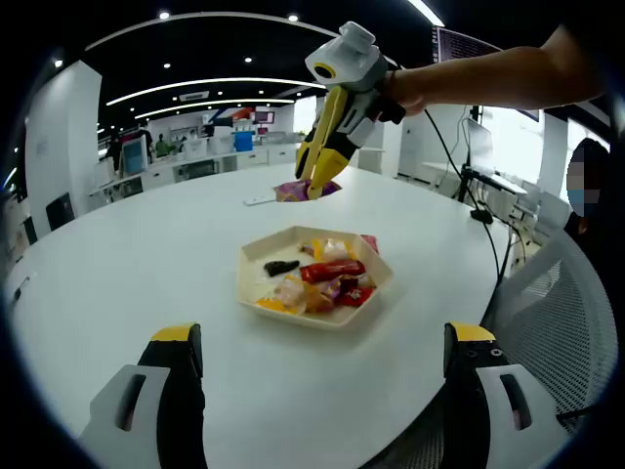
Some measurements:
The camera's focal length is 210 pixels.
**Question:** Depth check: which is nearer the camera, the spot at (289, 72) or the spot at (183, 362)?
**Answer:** the spot at (183, 362)

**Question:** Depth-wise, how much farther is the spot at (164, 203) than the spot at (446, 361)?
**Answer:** about 512 mm

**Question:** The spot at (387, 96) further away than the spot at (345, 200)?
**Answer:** no

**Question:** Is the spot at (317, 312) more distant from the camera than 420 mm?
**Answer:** no

